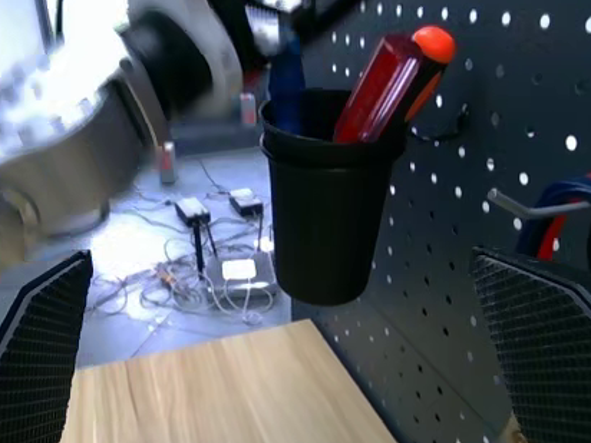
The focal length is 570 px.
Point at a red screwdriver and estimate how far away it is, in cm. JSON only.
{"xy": [389, 86], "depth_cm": 26.1}
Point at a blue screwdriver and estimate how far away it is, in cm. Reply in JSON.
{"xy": [287, 86], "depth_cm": 28.8}
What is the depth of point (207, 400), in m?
0.505
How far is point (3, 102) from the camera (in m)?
0.206
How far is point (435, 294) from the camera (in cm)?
34.8
